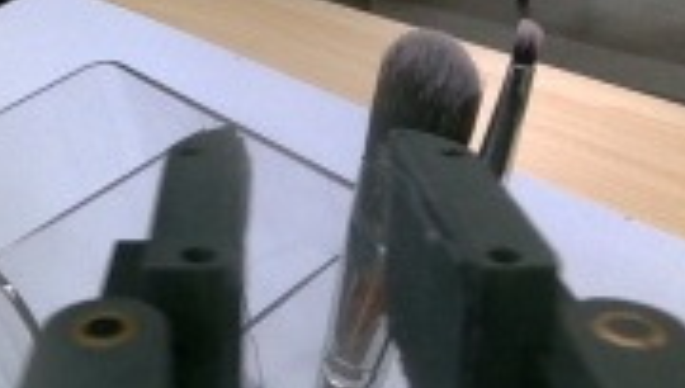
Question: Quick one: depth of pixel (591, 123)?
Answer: 36.9 centimeters

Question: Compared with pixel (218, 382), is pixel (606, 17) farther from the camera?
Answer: yes

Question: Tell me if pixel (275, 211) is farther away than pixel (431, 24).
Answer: no

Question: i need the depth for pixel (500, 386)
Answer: 7.7 centimeters

